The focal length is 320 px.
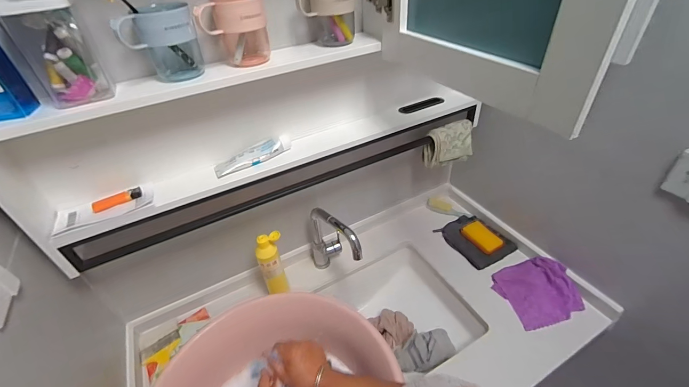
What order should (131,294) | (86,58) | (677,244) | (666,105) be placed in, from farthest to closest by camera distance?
(131,294), (677,244), (666,105), (86,58)

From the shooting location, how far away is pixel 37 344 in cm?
50.1

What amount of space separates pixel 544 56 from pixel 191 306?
93.4cm

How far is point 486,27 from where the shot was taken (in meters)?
0.453

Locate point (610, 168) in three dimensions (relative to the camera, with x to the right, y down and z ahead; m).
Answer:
(0.552, -0.051, 0.672)

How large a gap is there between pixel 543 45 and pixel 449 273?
2.203ft

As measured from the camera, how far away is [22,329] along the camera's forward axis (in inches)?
18.81

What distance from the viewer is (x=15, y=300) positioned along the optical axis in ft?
1.564

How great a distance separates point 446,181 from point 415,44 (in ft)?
2.192

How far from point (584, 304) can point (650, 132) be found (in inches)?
17.11

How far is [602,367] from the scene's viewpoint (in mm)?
830

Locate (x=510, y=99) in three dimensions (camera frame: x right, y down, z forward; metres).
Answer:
(0.217, -0.123, 0.424)

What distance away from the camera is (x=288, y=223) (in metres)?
0.958

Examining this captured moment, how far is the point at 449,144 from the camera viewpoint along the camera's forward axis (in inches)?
34.30

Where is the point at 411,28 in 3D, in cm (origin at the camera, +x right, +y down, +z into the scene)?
(12.2, -29.8, 58.5)

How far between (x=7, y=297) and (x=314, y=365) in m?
0.452

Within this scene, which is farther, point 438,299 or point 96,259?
point 438,299

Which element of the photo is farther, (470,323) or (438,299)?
(438,299)

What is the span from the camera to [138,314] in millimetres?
856

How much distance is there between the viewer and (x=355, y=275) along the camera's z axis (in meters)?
0.992

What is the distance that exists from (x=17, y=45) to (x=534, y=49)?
650 mm

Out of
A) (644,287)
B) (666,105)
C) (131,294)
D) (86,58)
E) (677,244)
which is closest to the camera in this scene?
(86,58)
